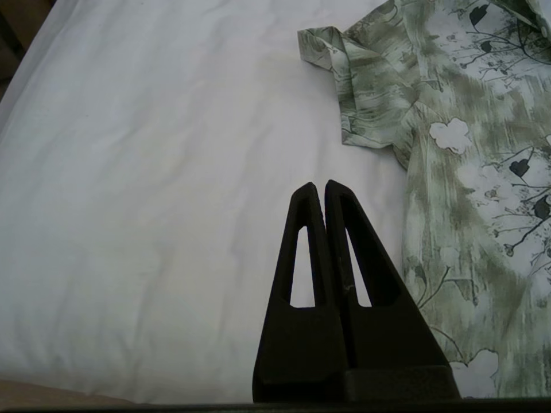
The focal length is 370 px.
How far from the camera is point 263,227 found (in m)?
0.31

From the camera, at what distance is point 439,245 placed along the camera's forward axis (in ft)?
0.95

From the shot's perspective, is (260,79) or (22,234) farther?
(260,79)

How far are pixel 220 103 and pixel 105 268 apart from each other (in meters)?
0.19

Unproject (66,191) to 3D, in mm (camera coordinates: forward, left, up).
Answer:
(338, 185, 13)

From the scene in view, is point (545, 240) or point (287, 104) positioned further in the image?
point (287, 104)

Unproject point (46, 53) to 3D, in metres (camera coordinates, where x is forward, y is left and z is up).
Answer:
(0.421, 0.251, 0.169)

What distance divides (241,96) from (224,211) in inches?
5.48

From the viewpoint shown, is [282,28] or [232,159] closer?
[232,159]

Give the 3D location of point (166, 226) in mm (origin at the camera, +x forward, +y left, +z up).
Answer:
(317, 90, -17)

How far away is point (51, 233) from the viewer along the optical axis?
1.045 feet

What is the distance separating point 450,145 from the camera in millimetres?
344

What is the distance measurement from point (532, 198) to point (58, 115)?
44.6 centimetres

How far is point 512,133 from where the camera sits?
35.0cm

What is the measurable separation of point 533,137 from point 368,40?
0.20 m

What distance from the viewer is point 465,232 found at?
29.5cm

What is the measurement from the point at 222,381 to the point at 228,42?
356 millimetres

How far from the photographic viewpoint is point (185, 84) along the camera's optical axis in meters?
0.40

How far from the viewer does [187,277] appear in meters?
0.30

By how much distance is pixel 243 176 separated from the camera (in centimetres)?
34.0

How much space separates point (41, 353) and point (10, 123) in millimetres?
226
